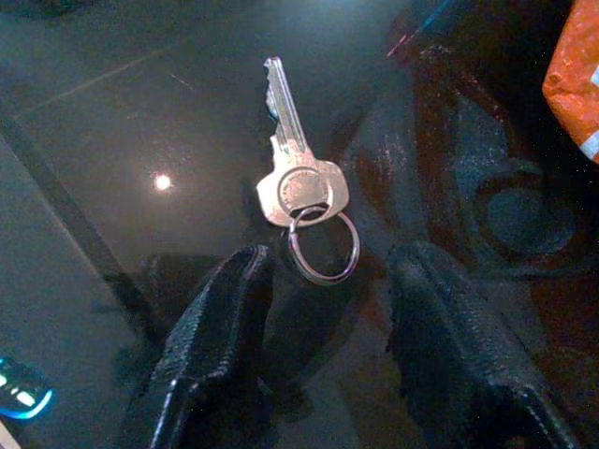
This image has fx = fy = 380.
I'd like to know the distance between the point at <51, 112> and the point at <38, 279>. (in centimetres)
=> 4.8 centimetres
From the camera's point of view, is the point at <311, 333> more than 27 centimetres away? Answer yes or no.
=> No
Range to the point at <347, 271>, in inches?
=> 5.1 inches
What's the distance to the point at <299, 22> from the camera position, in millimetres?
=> 140 millimetres
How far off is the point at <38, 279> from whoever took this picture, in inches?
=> 4.0 inches
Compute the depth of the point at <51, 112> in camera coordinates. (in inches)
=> 4.4 inches
